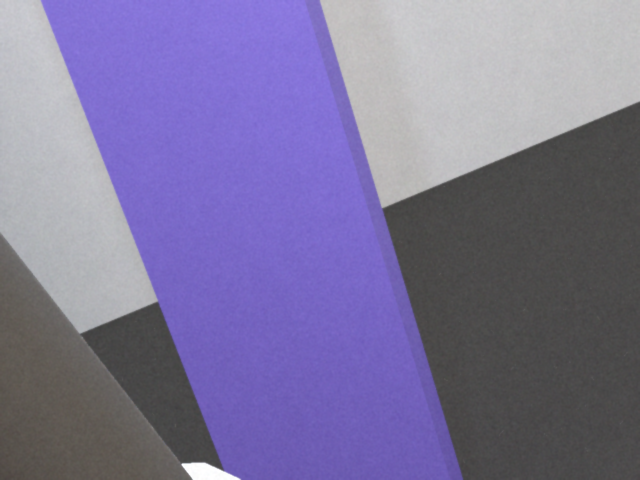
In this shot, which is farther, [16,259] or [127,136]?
[127,136]

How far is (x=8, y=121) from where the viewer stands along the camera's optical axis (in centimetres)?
241.6

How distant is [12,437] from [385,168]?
2.40 metres

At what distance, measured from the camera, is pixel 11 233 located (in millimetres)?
2485

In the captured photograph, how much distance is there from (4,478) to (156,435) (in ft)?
0.14

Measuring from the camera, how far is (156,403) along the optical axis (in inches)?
88.18

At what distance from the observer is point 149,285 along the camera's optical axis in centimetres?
260.8

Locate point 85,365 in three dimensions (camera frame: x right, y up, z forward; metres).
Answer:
(-0.059, -0.031, 0.321)

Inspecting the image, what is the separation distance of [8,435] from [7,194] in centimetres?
221.8

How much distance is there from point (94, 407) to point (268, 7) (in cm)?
94.3

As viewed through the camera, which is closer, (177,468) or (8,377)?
(8,377)

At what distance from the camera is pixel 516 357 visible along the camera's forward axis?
203.3 cm

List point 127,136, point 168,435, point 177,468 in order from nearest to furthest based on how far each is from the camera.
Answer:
point 177,468, point 127,136, point 168,435

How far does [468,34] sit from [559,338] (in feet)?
2.77

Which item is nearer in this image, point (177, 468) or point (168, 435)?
point (177, 468)

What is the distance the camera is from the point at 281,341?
1403 mm

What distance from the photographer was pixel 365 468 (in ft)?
4.79

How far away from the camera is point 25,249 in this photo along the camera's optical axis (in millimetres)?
2503

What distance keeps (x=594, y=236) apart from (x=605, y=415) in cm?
56.7

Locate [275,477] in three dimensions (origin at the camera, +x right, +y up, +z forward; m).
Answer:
(-0.052, -0.278, 1.497)

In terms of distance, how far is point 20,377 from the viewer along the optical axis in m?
0.30

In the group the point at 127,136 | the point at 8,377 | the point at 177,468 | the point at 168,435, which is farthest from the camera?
the point at 168,435

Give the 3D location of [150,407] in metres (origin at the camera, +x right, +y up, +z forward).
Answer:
(-0.296, -0.292, 2.233)
